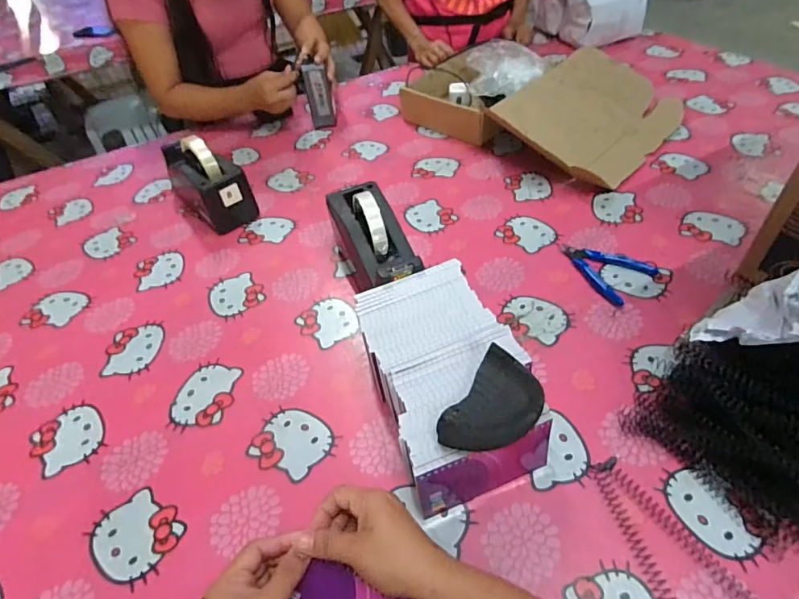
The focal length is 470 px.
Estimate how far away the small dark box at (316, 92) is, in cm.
96.3
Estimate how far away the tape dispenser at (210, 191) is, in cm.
79.0
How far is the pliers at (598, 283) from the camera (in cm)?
63.0
